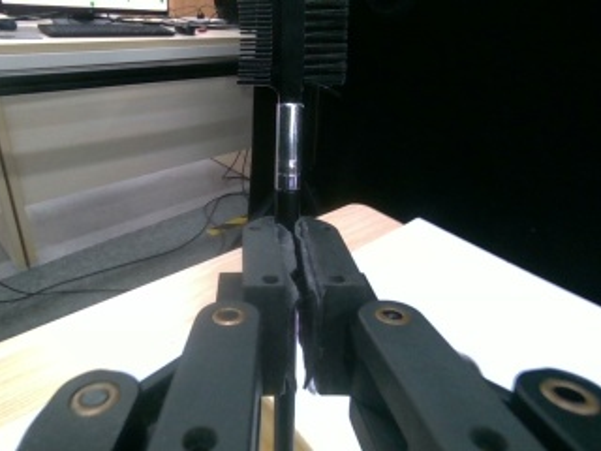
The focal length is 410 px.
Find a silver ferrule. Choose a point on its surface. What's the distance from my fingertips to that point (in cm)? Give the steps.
Where the fingertips would meet: pixel (283, 252), depth ~ 11.4 cm
Silver ferrule: pixel (288, 109), depth ~ 10.6 cm
Forward = object depth - fingertip depth = 10.6 - 11.4 = -0.8 cm
Right of the fingertips ~ 0.1 cm
Down from the fingertips ~ -3.8 cm
Straight-line distance = sqrt(forward**2 + right**2 + down**2) = sqrt((-0.8)**2 + 0.1**2 + (-3.8)**2) = 3.9 cm
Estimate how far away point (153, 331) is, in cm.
38.3
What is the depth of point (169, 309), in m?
0.41
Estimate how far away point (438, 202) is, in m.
1.09
